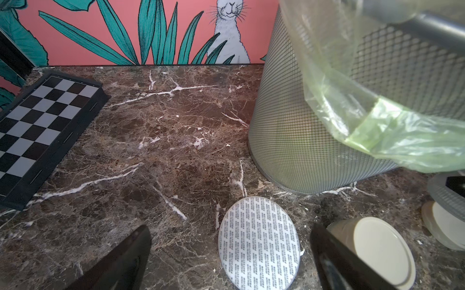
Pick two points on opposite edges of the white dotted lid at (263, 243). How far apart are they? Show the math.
Actual span ≈ 8.2 cm
Opposite edges: (218, 243), (299, 243)
Span in the image = 299 - 218 = 81 px
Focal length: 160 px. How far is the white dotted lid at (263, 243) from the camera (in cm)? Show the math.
Depth = focal length · actual span / span in the image = 160 · 8.2 / 81 = 16.2 cm
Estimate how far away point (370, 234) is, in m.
0.221
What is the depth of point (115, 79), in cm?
41.5
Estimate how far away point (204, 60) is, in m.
0.500
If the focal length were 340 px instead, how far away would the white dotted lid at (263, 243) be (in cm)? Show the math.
Depth = focal length · actual span / span in the image = 340 · 8.2 / 81 = 34.4 cm
